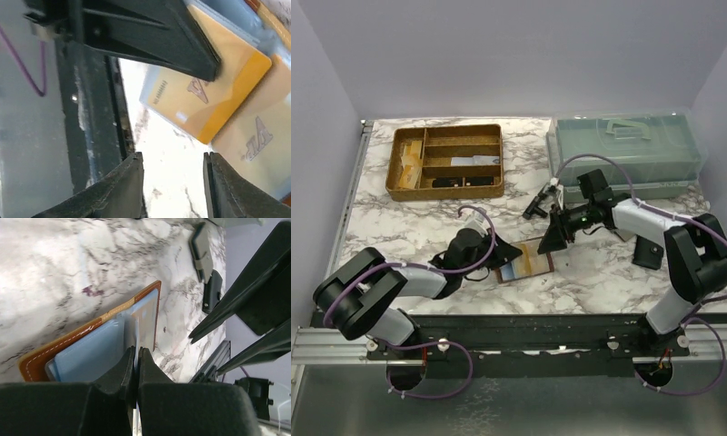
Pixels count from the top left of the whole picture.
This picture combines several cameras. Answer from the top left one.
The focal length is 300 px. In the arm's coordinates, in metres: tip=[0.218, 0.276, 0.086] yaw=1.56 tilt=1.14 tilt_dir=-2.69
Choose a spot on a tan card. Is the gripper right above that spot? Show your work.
Tan card: pixel (283, 130)
Spot straight below the gripper: (241, 155)
Error right in the picture ≈ 0.034 m
Error up in the picture ≈ 0.014 m
Picture right, in the arm's axes = (cos(yaw), sin(yaw)) = (cos(1.56), sin(1.56)) = (0.011, 1.000)
Picture up, in the arm's axes = (-sin(yaw), cos(yaw)) = (-1.000, 0.011)
Move = error right × picture right + error up × picture up = 0.034 × (0.011, 1.000) + 0.014 × (-1.000, 0.011) = (-0.014, 0.034) m
Goal = tip + move = (0.218, 0.276) + (-0.014, 0.034) = (0.204, 0.310) m
Distance to move = √((-0.014)² + 0.034²) = 0.037 m
Lined up (within 0.02 m)? 0.037 ≥ 0.02, so no
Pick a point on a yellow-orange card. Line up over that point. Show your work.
Yellow-orange card: pixel (222, 88)
Spot straight below the gripper: (241, 155)
Error right in the picture ≈ 0.003 m
Error up in the picture ≈ 0.040 m
Picture right, in the arm's axes = (cos(yaw), sin(yaw)) = (cos(1.56), sin(1.56)) = (0.011, 1.000)
Picture up, in the arm's axes = (-sin(yaw), cos(yaw)) = (-1.000, 0.011)
Move = error right × picture right + error up × picture up = 0.003 × (0.011, 1.000) + 0.040 × (-1.000, 0.011) = (-0.040, 0.003) m
Goal = tip + move = (0.218, 0.276) + (-0.040, 0.003) = (0.178, 0.279) m
Distance to move = √((-0.040)² + 0.003²) = 0.040 m
Lined up already (within 0.02 m)? 0.040 ≥ 0.02, so no
